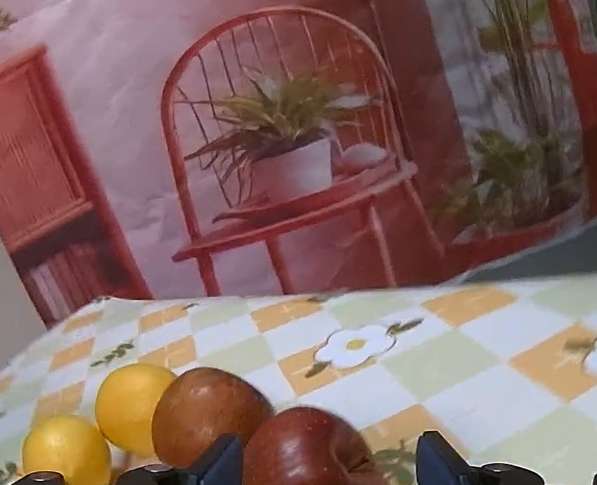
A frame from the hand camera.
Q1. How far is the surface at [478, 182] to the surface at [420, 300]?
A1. about 684 mm

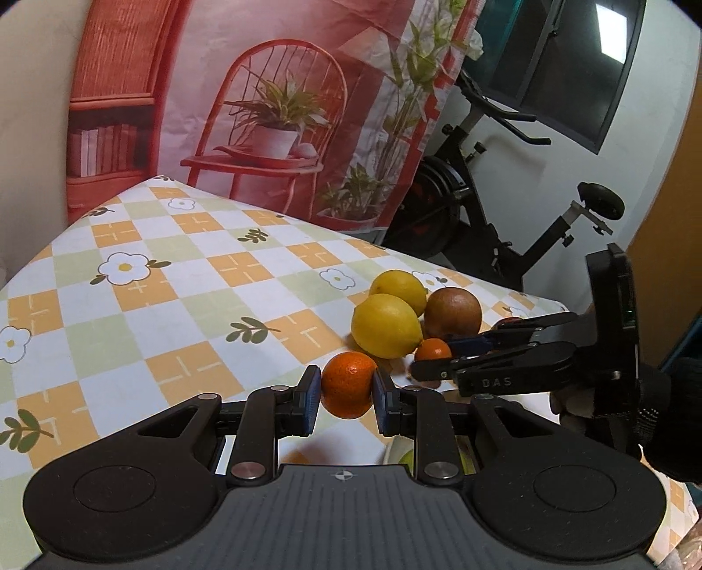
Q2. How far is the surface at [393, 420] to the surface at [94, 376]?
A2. about 204 mm

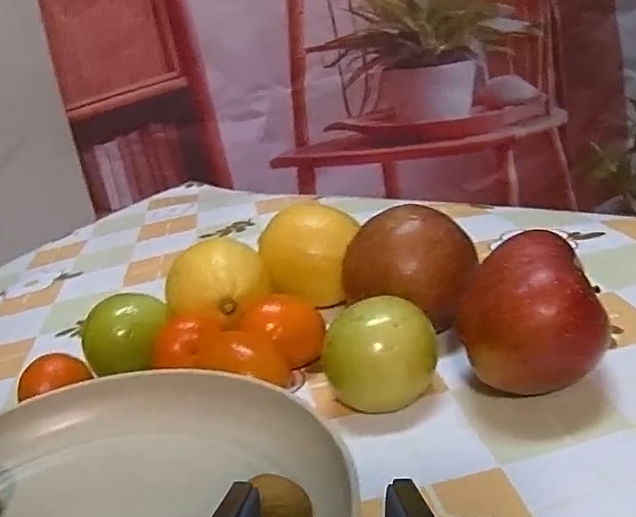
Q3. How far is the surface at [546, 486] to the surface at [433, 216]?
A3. about 144 mm

